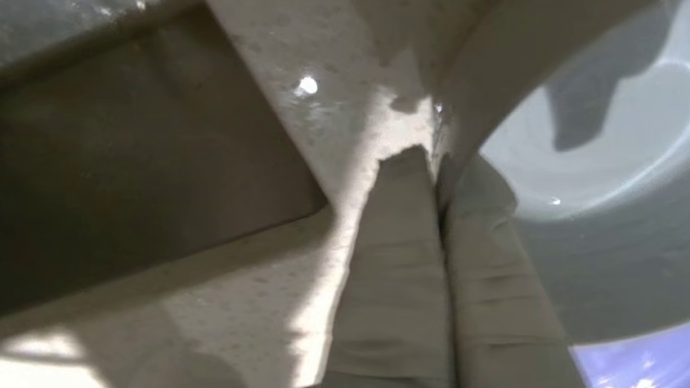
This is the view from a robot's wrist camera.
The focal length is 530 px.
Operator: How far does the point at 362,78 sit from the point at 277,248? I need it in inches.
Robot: Approx. 3.1 in.
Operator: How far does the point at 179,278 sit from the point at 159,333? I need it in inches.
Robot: Approx. 1.3 in.
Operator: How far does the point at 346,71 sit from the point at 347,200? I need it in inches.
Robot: Approx. 1.9 in.
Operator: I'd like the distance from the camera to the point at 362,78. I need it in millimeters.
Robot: Approx. 146 mm.
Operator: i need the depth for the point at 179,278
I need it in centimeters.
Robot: Approx. 20.9 cm.
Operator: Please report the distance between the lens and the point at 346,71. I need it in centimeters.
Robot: Approx. 14.5 cm.
